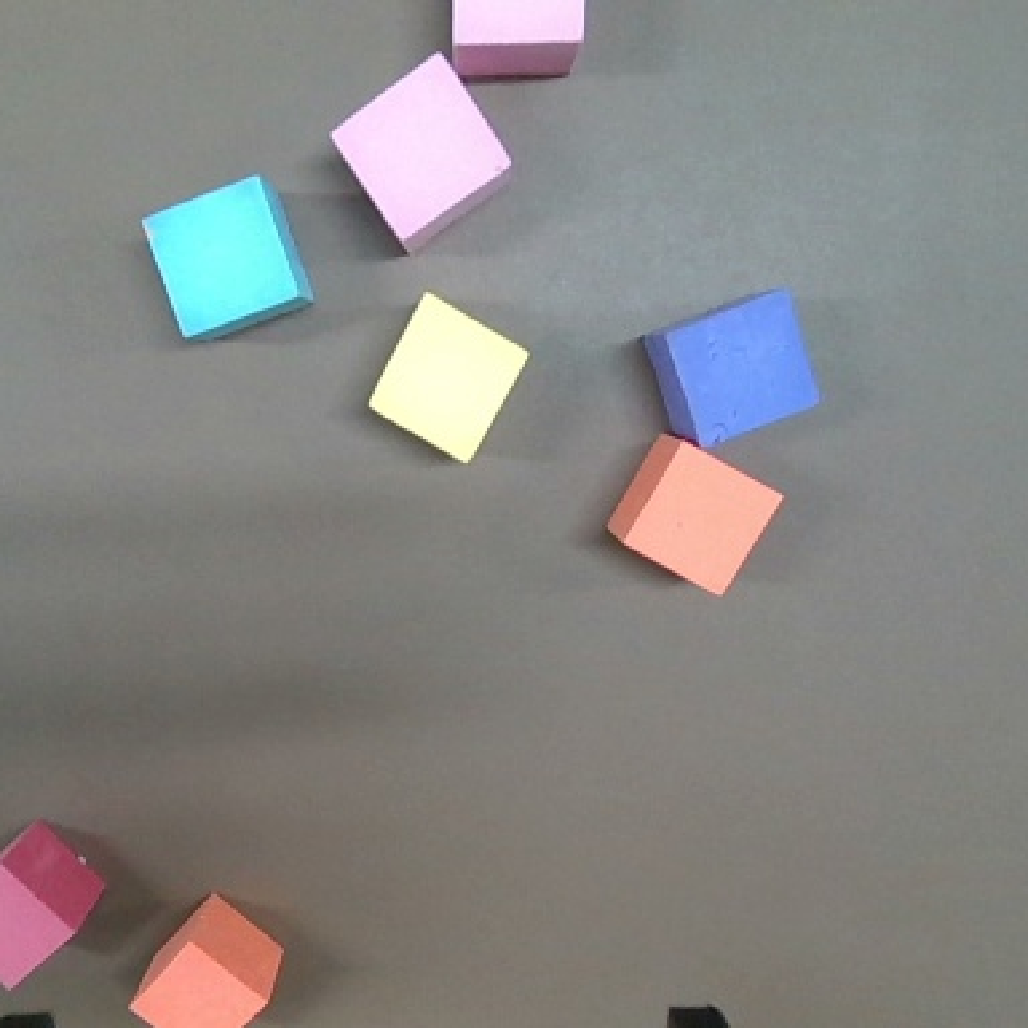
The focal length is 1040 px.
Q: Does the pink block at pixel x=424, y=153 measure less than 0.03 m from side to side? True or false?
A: false
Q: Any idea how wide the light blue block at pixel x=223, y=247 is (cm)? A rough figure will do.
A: 7 cm
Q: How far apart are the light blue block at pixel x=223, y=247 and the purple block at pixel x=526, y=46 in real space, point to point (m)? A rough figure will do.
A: 0.17 m
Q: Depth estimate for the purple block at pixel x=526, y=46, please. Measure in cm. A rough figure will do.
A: 47 cm
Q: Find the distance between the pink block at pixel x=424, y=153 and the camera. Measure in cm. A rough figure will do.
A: 48 cm
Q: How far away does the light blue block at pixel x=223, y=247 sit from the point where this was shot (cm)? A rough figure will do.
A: 50 cm
